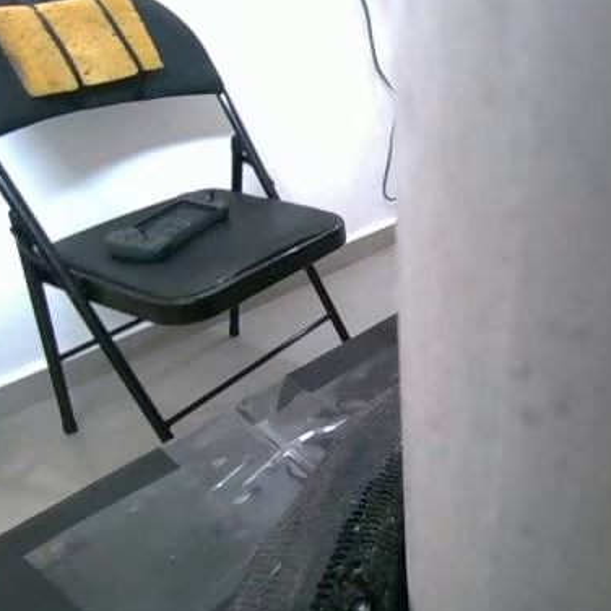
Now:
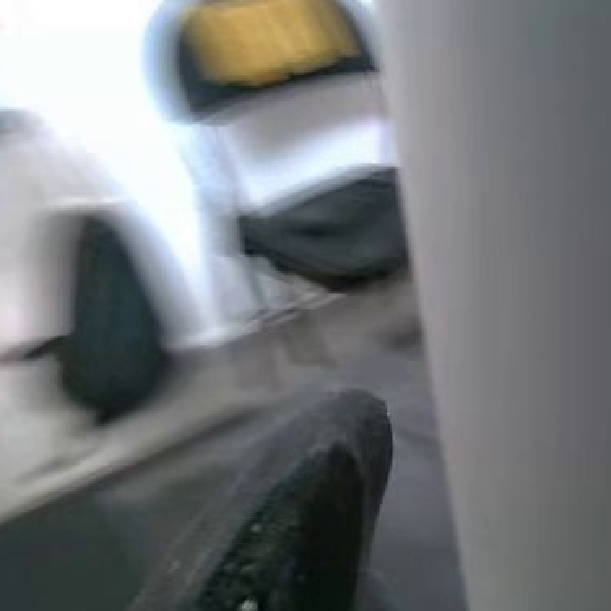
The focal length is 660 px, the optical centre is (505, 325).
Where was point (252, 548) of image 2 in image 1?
on the gripper
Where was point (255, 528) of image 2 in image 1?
on the gripper
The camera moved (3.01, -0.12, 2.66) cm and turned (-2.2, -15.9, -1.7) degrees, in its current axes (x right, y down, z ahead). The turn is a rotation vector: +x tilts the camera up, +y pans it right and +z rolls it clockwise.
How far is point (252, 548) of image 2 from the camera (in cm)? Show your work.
Match in image 1: it moves with the camera, so can't triangulate
Depth by eye ≈ 6.3 cm
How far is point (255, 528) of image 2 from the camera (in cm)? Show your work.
Match in image 1: it moves with the camera, so can't triangulate
Depth by eye ≈ 6.5 cm
